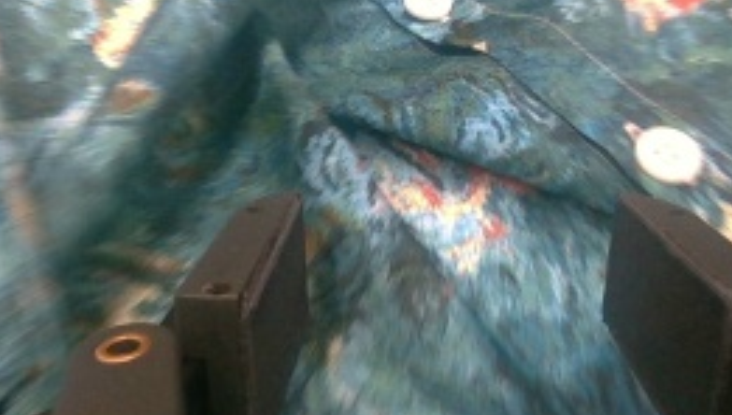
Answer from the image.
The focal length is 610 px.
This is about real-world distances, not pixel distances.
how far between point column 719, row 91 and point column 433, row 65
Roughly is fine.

0.07 metres.

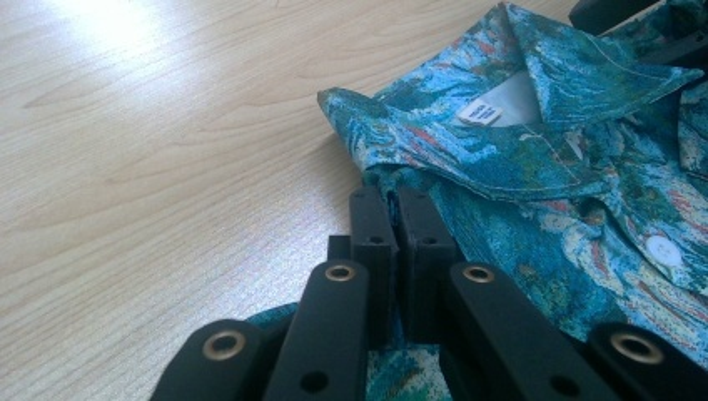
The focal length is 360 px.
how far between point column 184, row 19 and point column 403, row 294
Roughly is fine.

0.19 metres.

